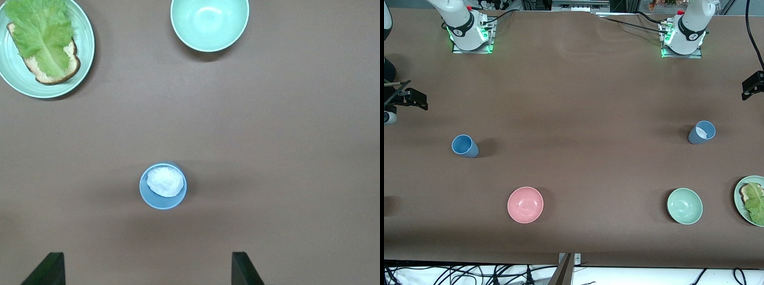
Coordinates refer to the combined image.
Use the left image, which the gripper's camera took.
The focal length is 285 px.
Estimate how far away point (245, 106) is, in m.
0.56
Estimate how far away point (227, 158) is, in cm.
56.8
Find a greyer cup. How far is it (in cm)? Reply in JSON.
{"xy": [163, 187], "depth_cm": 55.0}
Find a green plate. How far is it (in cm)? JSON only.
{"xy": [3, 53], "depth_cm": 54.3}
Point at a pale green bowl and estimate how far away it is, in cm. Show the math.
Location: (209, 11)
Endpoints: (170, 12), (249, 12)
Size in the image = 249 - 170 = 79 px
Physical size ≈ 13.7 cm
Depth = focal length · physical size / size in the image = 285 · 13.7 / 79 = 49.4 cm
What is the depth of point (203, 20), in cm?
53.1
